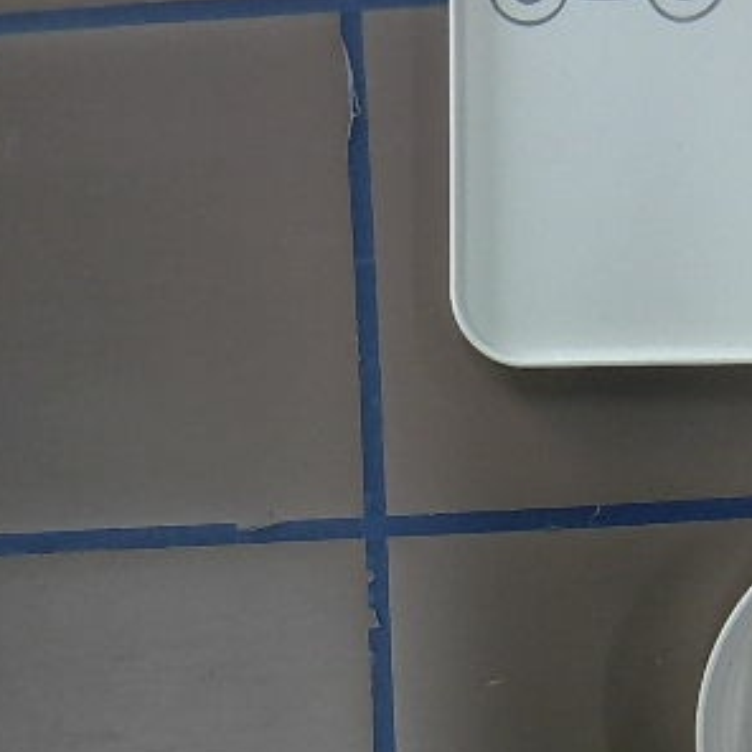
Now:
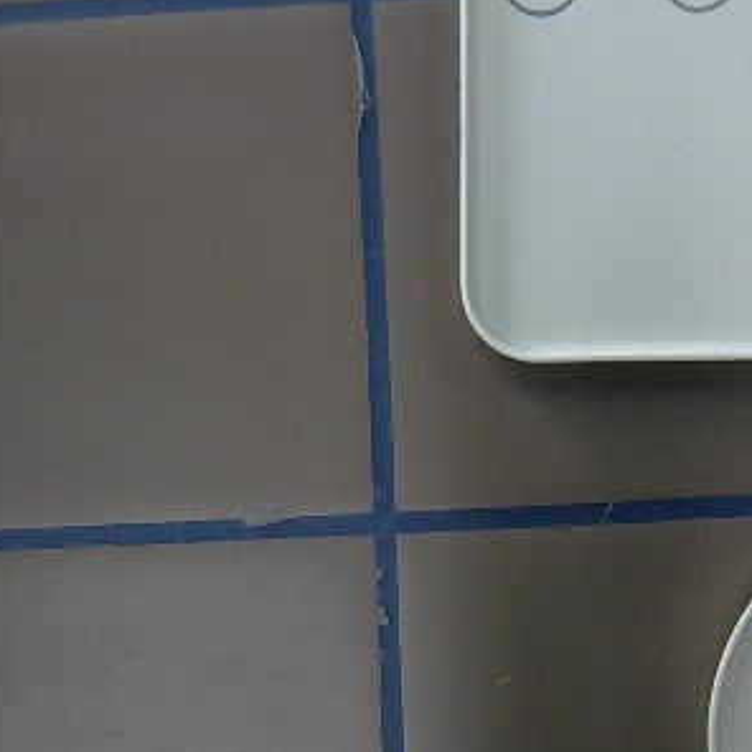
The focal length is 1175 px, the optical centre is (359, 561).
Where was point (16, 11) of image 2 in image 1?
[10, 21]
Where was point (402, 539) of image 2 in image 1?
[393, 543]
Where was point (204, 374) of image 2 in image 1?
[196, 380]
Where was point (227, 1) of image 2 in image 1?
[218, 11]
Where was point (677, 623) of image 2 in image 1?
[665, 625]
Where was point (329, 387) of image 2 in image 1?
[320, 392]
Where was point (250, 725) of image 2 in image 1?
[242, 727]
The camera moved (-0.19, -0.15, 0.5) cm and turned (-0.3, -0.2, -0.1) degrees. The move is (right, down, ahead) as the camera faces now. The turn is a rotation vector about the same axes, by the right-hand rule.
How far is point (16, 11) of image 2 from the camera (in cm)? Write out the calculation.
Same point in image 1: (10, 21)
Lens distortion: small
Without the rotation = (10, 21) rotated by (0.3, 0.2, 0.1) degrees = (15, 13)
Disparity in y = 13 − 11 = 2 px, too small to triangulate
Depth ≈ 53.3 cm
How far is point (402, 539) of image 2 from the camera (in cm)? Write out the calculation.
Same point in image 1: (393, 543)
Lens distortion: small
Without the rotation = (393, 543) rotated by (0.3, 0.2, 0.1) degrees = (397, 537)
Disparity in x = 397 − 402 = -5 px, too small to triangulate
Depth ≈ 53.4 cm
